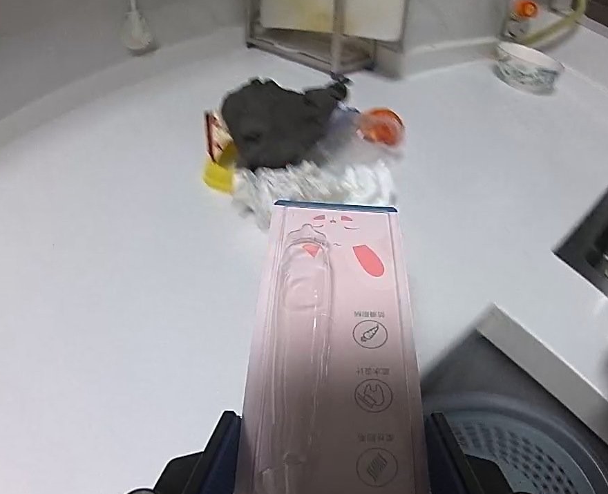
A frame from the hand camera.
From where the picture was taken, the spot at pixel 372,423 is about 11 centimetres away.
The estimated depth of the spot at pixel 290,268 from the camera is 16 centimetres.
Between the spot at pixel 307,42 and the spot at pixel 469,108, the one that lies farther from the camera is the spot at pixel 307,42.
